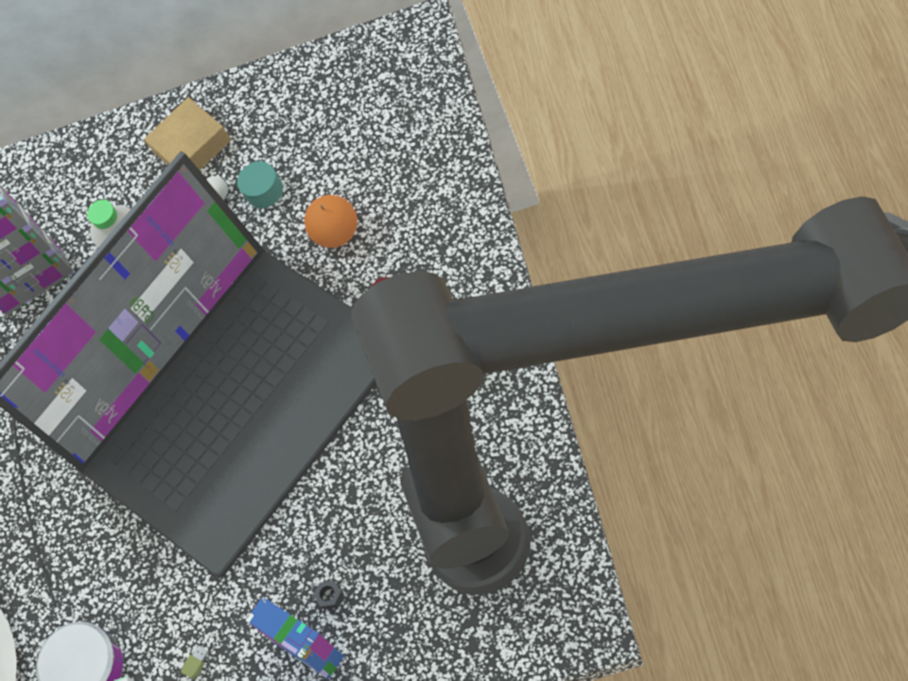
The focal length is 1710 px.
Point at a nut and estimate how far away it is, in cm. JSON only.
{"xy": [323, 589], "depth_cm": 175.6}
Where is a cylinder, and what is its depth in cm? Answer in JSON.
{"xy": [260, 184], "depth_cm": 195.8}
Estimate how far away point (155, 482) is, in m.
1.85
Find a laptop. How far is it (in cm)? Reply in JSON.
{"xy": [189, 371], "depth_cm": 189.7}
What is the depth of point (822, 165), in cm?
254.5
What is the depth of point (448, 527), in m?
1.59
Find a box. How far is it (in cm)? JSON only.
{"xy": [295, 637], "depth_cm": 165.5}
